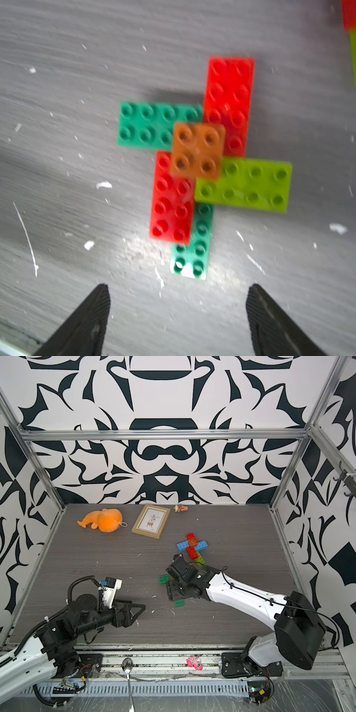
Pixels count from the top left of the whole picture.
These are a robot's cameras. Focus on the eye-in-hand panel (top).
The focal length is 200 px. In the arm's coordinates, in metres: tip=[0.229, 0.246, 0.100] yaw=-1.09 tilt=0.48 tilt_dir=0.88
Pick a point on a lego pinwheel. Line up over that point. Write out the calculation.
Lego pinwheel: pixel (198, 150)
Where the gripper would land: (199, 244)
Error right in the image ~ 0.003 m
Error up in the image ~ 0.067 m
Image right, in the arm's axes = (cos(yaw), sin(yaw)) = (cos(-1.09), sin(-1.09)) = (0.462, -0.887)
Image up, in the arm's axes = (-sin(yaw), cos(yaw)) = (0.887, 0.462)
Move = error right * image right + error up * image up = 0.003 * (0.462, -0.887) + 0.067 * (0.887, 0.462) = (0.061, 0.028) m
New position = tip + move = (0.229, 0.246) + (0.061, 0.028) = (0.290, 0.274) m
Distance to move = sqrt(0.061**2 + 0.028**2) = 0.067 m
Lined up before the move (within 0.02 m)? 0.067 >= 0.02, so no
